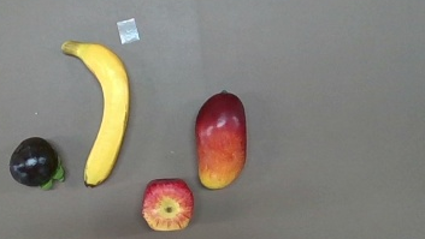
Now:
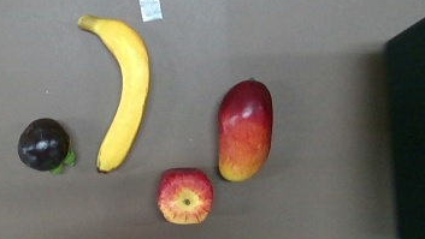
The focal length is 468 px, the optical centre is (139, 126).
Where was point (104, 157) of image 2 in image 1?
[90, 172]
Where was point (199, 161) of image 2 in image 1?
[180, 172]
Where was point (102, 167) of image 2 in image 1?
[89, 181]
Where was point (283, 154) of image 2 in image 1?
[260, 161]
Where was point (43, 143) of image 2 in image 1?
[32, 160]
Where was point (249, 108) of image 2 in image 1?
[223, 118]
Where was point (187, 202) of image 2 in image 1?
[169, 210]
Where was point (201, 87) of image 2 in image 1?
[179, 101]
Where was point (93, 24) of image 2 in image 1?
[75, 48]
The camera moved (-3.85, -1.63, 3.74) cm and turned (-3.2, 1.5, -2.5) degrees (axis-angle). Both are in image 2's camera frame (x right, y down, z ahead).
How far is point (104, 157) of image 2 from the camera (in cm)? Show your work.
In image 1: (90, 172)
Lens distortion: small
Without the rotation = (90, 172) rotated by (3.2, -1.5, 2.5) degrees = (76, 143)
Disparity in x = 76 - 104 = -28 px
Pixels from centre = 76 - 139 = -63 px
Depth = (focal length * move right - pixels from centre * move ahead) / disparity = (468 * (-3.85) - (-63) * 3.74) / (-28) = (-1801.8 - (-235.62)) / (-28) = -1566.18 / (-28) = 55.9 cm
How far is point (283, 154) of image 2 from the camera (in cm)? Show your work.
In image 1: (260, 161)
Lens distortion: small
Without the rotation = (260, 161) rotated by (3.2, -1.5, 2.5) degrees = (246, 140)
Disparity in x = 246 - 283 = -37 px
Pixels from centre = 246 - 139 = 107 px
Depth = (focal length * move right - pixels from centre * move ahead) / disparity = (468 * (-3.85) - 107 * 3.74) / (-37) = (-1801.8 - 400.18) / (-37) = -2201.98 / (-37) = 59.5 cm
